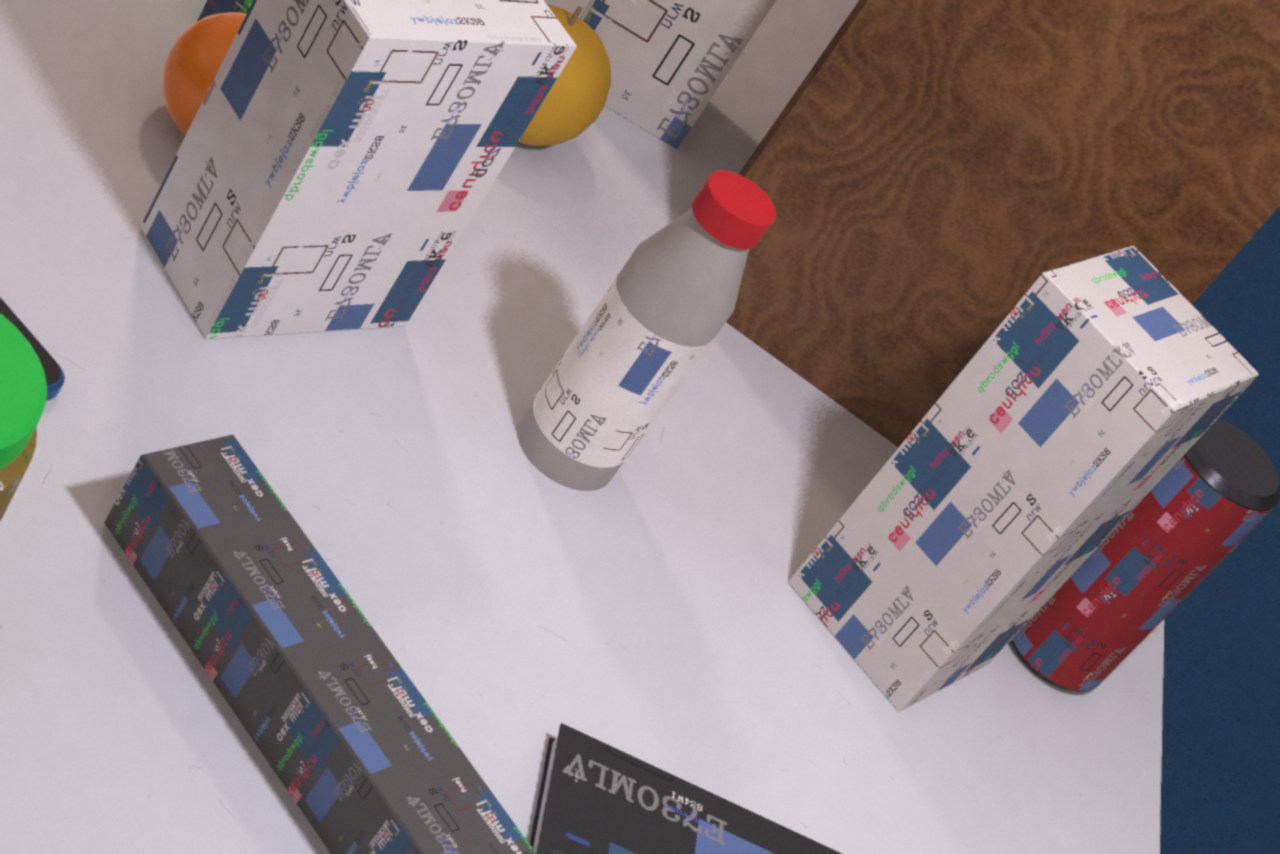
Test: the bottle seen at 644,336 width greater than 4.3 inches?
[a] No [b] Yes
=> a
